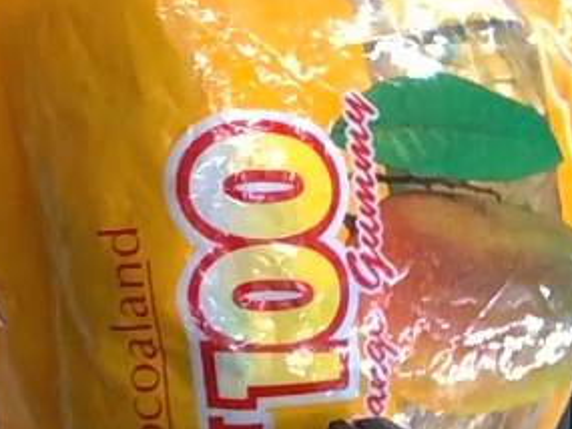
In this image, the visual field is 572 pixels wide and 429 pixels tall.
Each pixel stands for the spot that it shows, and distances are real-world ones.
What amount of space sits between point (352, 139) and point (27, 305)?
60 mm

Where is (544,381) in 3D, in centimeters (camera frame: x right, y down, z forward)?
(5.1, 3.4, 18.3)

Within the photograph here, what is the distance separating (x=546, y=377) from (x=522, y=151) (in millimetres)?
46

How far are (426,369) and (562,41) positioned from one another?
0.270 ft

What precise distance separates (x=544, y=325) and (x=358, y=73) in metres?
0.065

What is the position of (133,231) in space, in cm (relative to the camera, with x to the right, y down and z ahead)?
(-2.3, 0.2, 12.7)

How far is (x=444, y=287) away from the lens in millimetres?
161

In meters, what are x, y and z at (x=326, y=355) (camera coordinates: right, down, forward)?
(0.006, 0.023, 0.140)

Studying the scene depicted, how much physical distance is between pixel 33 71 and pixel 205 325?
46 millimetres

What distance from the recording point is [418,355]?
156 millimetres

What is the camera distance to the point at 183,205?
0.423ft

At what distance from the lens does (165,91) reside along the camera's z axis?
0.420 ft

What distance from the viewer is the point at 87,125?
0.126 meters

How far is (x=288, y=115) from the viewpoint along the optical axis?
141 millimetres

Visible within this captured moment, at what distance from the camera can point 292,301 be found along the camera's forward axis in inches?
5.40

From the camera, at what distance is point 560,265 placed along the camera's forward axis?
0.606ft

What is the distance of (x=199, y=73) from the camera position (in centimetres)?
13.1
